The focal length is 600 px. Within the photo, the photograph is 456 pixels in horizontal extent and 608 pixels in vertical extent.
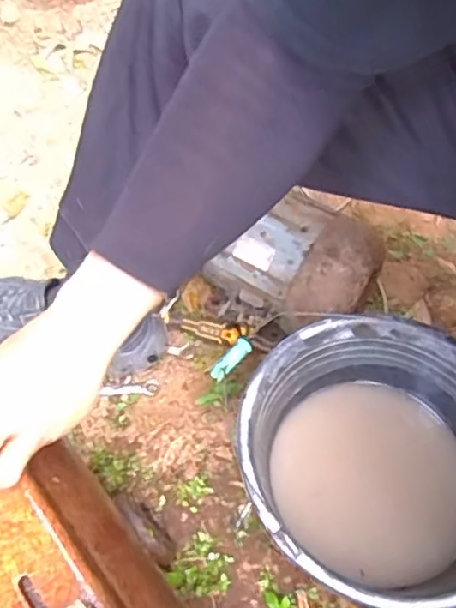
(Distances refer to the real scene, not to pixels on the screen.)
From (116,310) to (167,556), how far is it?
0.372m

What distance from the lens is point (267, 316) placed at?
75.5 cm

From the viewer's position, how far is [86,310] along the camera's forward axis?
0.407 m

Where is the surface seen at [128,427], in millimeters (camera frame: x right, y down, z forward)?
(-131, 162, 779)

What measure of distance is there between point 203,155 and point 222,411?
0.482m

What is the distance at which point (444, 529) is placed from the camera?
611 mm

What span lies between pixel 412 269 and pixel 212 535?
479 millimetres

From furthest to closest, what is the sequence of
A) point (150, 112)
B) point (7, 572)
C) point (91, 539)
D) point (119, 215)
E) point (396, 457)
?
point (396, 457), point (150, 112), point (91, 539), point (7, 572), point (119, 215)

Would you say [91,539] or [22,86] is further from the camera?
[22,86]

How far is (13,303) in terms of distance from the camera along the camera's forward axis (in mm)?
797

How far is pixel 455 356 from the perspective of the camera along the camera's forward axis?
58.3 centimetres

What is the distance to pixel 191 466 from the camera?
2.446 feet

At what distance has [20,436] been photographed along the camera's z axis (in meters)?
0.410

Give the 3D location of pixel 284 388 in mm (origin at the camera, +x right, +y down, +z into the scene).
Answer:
(60, 90, 627)

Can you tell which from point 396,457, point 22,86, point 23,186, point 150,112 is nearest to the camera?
point 150,112

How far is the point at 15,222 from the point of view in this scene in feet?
3.157

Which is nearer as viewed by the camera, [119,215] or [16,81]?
[119,215]

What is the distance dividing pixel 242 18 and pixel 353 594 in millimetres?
432

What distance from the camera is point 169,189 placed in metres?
0.361

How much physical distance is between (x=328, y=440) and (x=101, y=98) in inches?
16.95

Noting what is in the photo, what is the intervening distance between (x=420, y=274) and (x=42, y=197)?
61.3 centimetres

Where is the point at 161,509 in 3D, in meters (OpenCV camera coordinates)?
(-0.080, 0.249, 0.717)
